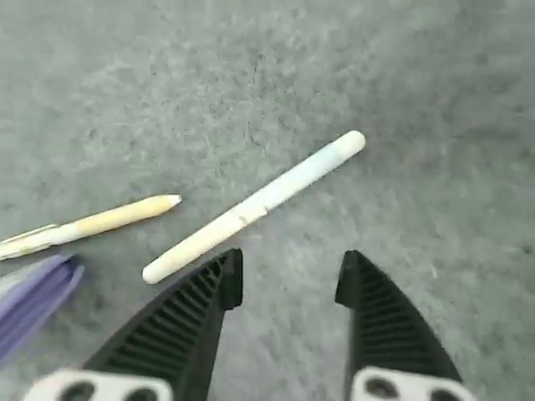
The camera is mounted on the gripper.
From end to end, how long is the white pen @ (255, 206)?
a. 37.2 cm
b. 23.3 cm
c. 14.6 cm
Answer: c
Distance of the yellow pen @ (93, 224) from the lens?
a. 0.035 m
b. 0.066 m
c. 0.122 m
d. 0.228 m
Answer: d
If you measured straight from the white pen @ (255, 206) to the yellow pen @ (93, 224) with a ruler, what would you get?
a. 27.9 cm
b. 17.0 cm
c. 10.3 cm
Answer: c
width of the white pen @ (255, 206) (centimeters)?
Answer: 1.3 cm
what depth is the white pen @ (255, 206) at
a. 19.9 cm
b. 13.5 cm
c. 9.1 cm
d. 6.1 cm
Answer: a
